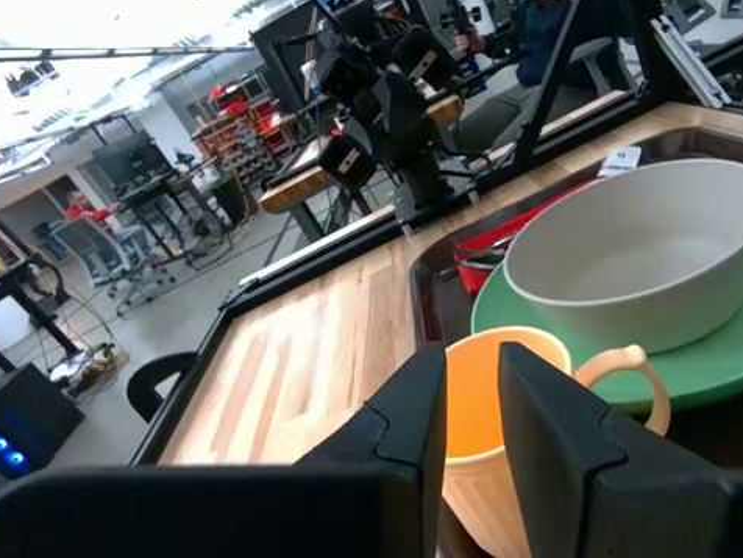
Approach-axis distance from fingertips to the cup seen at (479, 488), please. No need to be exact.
about 7 cm
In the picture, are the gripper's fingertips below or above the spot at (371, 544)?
above
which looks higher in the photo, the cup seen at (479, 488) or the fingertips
the fingertips
